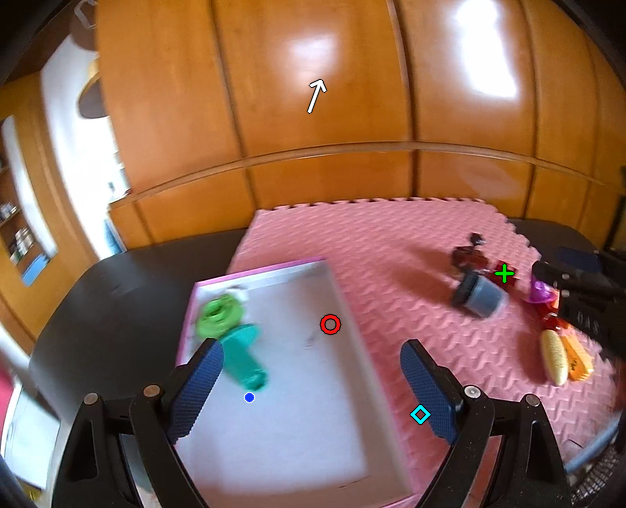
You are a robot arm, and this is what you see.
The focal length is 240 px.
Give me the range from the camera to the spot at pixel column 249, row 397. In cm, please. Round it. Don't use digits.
twenty-one centimetres
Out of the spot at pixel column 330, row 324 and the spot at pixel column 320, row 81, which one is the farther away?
the spot at pixel column 320, row 81
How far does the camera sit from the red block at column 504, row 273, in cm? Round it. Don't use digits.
twenty-seven centimetres
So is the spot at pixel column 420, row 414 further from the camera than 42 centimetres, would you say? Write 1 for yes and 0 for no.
0
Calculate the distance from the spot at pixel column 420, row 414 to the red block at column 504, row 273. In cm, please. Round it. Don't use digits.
twenty-four centimetres
